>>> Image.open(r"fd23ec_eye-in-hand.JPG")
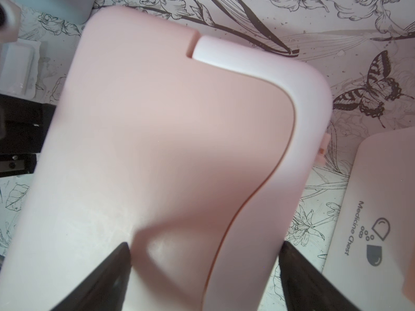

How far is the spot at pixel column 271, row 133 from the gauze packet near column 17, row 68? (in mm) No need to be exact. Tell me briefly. Best guess: 419 mm.
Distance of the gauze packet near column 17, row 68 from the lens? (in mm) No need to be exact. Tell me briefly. It's roughly 285 mm from the lens.
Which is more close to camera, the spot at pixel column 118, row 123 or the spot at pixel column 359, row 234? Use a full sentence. The closer one is the spot at pixel column 118, row 123.
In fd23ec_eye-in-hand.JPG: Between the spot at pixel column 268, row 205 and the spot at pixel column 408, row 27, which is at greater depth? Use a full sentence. The spot at pixel column 408, row 27 is the farther one.
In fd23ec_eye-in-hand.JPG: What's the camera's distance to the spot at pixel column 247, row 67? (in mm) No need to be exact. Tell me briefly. Approximately 90 mm.
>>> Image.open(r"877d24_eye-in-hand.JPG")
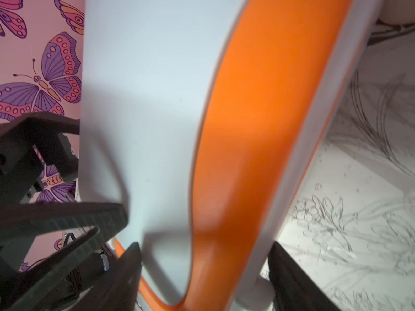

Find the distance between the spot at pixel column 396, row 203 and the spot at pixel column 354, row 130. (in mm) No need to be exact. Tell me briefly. Straight line: 64 mm.
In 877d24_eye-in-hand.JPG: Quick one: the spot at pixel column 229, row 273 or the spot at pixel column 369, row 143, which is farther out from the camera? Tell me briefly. The spot at pixel column 369, row 143 is more distant.
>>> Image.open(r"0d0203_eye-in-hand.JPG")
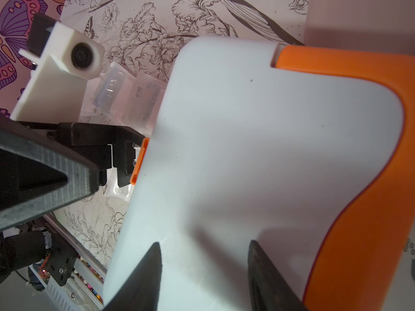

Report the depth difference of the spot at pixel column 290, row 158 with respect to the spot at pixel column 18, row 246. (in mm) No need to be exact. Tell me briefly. Close to -248 mm.
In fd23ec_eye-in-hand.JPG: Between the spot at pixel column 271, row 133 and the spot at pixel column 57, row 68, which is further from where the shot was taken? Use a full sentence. The farther one is the spot at pixel column 57, row 68.
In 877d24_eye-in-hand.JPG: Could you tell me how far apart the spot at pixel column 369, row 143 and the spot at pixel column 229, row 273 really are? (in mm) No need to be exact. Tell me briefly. 170 mm or so.
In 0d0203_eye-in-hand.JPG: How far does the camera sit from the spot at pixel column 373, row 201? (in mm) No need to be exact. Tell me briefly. 82 mm.
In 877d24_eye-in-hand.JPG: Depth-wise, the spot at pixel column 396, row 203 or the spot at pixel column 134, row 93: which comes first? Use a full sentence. The spot at pixel column 134, row 93 is closer to the camera.
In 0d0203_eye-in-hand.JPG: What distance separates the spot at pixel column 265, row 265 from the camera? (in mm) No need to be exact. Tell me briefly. It's 77 mm away.
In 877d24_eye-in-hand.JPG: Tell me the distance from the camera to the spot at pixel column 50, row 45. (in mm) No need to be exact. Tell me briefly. Roughly 486 mm.
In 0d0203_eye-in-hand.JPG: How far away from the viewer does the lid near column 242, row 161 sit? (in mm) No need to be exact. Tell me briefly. Roughly 105 mm from the viewpoint.
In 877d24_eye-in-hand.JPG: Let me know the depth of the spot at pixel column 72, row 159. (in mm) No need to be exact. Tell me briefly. 176 mm or so.
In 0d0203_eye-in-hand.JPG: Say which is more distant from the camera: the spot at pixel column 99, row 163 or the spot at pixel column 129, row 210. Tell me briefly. That's the spot at pixel column 99, row 163.
